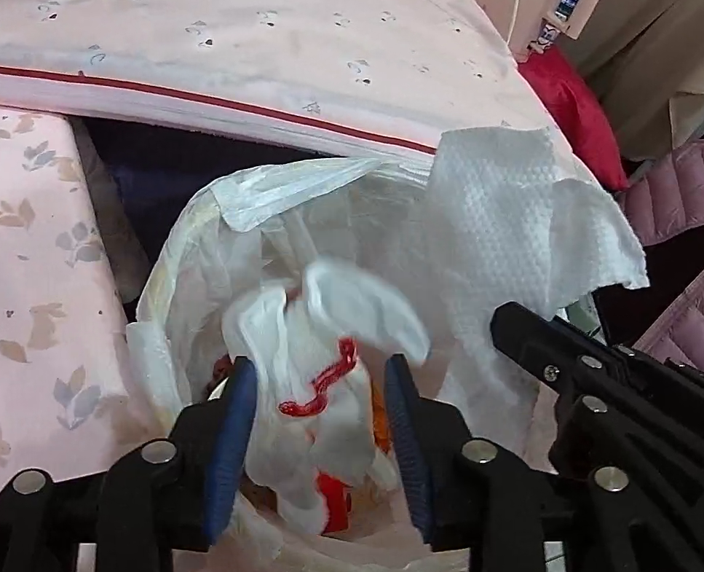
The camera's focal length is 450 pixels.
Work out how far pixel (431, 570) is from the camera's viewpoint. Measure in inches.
6.4

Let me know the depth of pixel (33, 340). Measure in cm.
16.5

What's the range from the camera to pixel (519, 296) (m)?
0.163

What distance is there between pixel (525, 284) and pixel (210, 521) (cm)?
13.7

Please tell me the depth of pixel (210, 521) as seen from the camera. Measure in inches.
2.7

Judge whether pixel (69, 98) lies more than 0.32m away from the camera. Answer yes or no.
No

